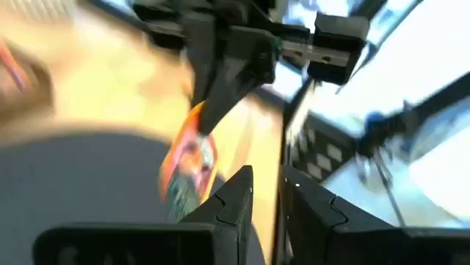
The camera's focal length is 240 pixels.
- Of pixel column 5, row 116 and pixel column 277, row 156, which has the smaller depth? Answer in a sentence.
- For pixel column 5, row 116 versus pixel column 277, row 156, closer to the camera is pixel column 5, row 116.
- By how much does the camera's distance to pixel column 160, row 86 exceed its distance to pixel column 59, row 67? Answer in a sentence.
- Pixel column 160, row 86 is farther from the camera than pixel column 59, row 67 by 0.092m.
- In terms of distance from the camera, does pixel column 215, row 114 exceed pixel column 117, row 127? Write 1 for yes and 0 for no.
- 0
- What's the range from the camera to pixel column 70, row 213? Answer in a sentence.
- From the viewpoint of this photo, pixel column 70, row 213 is 0.267m away.
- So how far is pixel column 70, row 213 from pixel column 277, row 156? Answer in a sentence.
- As the crow flies, pixel column 70, row 213 to pixel column 277, row 156 is 0.379m.
